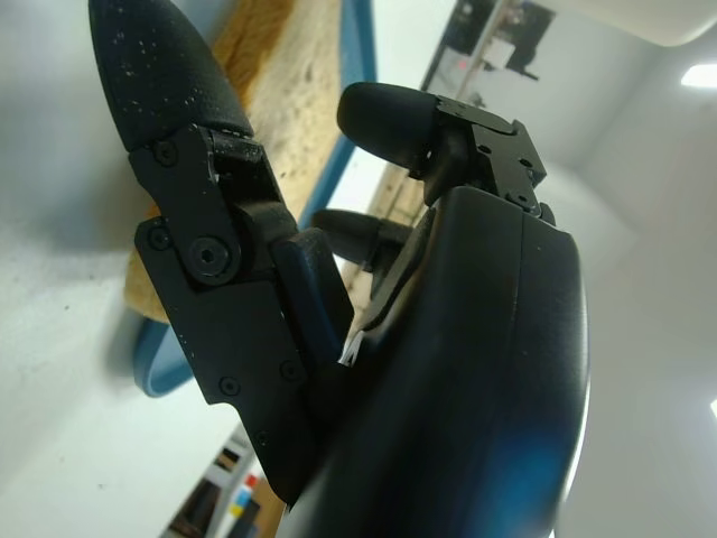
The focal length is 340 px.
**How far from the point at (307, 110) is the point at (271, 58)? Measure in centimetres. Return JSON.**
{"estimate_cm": 4.0}

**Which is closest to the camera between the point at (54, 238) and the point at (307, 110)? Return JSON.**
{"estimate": "point at (54, 238)"}

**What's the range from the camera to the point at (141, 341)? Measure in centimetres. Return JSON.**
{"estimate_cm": 16.2}

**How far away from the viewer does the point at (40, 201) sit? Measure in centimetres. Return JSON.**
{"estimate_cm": 9.4}

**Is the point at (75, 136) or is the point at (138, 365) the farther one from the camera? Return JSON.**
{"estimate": "point at (138, 365)"}

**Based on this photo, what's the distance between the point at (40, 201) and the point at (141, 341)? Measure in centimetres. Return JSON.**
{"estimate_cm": 8.8}

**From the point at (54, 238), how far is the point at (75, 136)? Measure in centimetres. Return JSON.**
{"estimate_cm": 3.2}

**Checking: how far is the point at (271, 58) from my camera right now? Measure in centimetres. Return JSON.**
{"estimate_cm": 12.7}

